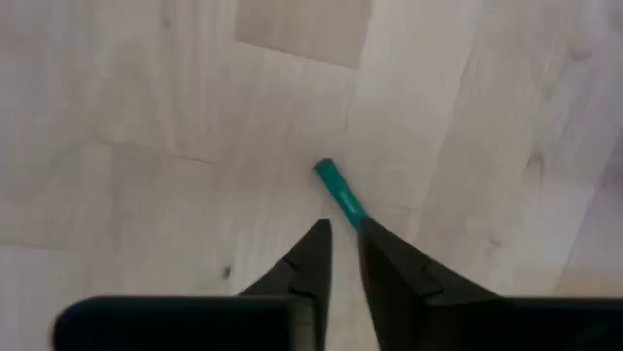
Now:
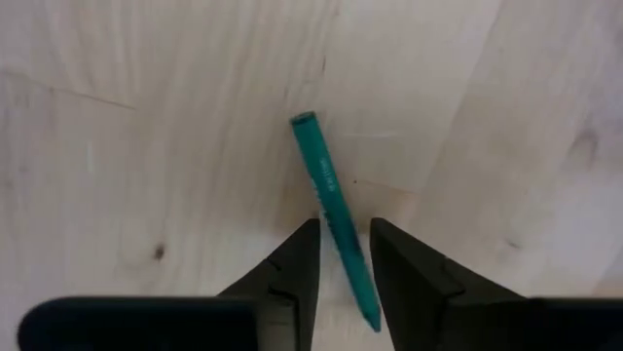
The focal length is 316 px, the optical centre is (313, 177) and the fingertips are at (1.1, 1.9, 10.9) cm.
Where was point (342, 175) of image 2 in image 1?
[362, 200]
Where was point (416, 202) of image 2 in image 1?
[419, 215]
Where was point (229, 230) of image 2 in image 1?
[279, 251]
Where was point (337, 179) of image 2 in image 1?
[359, 205]
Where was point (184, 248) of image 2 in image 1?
[246, 268]
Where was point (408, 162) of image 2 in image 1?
[410, 186]
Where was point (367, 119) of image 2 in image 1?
[376, 157]
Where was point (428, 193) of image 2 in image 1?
[428, 208]
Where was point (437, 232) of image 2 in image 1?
[437, 236]
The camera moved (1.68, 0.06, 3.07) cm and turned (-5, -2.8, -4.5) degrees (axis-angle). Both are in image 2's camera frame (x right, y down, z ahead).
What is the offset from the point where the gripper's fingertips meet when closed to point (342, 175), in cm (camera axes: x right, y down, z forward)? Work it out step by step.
Match in image 1: (362, 200)
Lens distortion: small
Without the rotation = (362, 200) rotated by (5, 2.8, 4.5) degrees = (377, 177)
Parallax in x = 377 - 342 = 35 px
Pixels from centre = 377 - 313 = 64 px
Depth = (focal length · move right - pixels from centre · move ahead) / parallax = (316 · 1.68 - 64 · 3.07) / 35 = (530.88 - 196.48) / 35 = 334.4 / 35 = 9.6 cm
Right of the camera = (x - centre x) · depth / focal length = (342 - 313) · 9.6 / 316 = 0.9 cm
Down from the camera = (y - centre y) · depth / focal length = (175 - 177) · 9.6 / 316 = -0.1 cm
Offset = (right, down, depth) - fingertips = (0.9, -0.1, 9.6) - (1.1, 1.9, 10.9) = (-0.2, -2.0, -1.3) cm
Would the fingertips close on that exact spot? no
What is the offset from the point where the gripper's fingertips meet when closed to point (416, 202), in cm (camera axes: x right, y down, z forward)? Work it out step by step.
Match in image 1: (419, 215)
Lens distortion: small, but there's too little parallax to triangulate reliably
Estimated depth ≈ 10.1 cm
Right of the camera = (x - centre x) · depth / focal length = (416 - 313) · 10.1 / 316 = 3.3 cm
Down from the camera = (y - centre y) · depth / focal length = (202 - 177) · 10.1 / 316 = 0.8 cm
Offset = (right, down, depth) - fingertips = (3.3, 0.8, 10.1) - (1.1, 1.9, 10.9) = (2.2, -1.1, -0.8) cm
Would the fingertips close on that exact spot? maybe
